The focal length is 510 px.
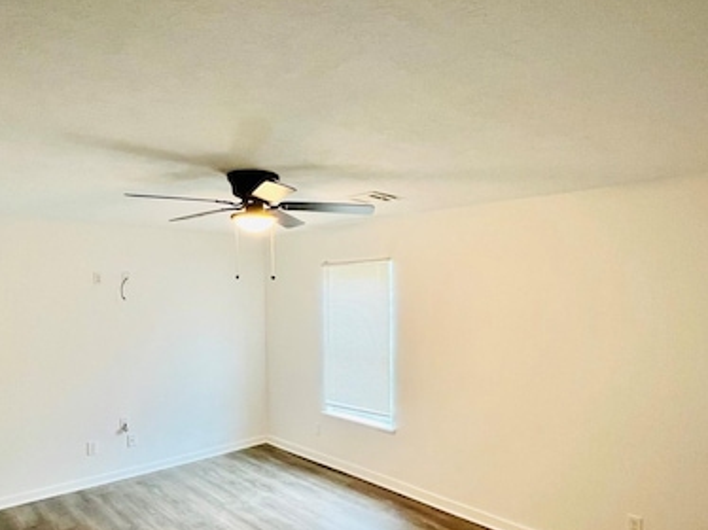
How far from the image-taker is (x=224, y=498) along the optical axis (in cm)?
398

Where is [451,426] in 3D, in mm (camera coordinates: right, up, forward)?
(747, -1258, 3785)

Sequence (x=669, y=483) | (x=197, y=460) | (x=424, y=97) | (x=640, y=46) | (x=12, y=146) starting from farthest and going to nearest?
1. (x=197, y=460)
2. (x=669, y=483)
3. (x=12, y=146)
4. (x=424, y=97)
5. (x=640, y=46)

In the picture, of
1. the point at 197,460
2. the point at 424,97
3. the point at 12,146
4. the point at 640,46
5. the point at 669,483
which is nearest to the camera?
the point at 640,46

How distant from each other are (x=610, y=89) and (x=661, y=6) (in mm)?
473

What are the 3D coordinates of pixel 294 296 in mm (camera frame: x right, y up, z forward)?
(-616, -356, 5251)

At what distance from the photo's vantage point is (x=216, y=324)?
5203mm

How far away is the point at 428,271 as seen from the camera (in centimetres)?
402

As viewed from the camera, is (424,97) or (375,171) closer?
(424,97)

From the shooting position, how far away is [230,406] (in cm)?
526

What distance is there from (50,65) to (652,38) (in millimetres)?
1562

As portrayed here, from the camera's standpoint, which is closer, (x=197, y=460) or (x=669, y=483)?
(x=669, y=483)

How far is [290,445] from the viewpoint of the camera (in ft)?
17.2

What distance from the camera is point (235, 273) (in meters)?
5.37

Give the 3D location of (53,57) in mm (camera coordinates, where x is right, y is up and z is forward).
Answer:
(-790, 531, 1418)

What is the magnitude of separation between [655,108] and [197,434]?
4.69 m

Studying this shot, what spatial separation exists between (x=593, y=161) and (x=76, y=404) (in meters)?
4.28

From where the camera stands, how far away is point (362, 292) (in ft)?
15.0

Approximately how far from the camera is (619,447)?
2907 millimetres

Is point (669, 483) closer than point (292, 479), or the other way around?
point (669, 483)

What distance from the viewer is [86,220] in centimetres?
430

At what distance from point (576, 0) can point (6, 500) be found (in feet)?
15.9

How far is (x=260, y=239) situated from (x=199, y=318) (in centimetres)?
105
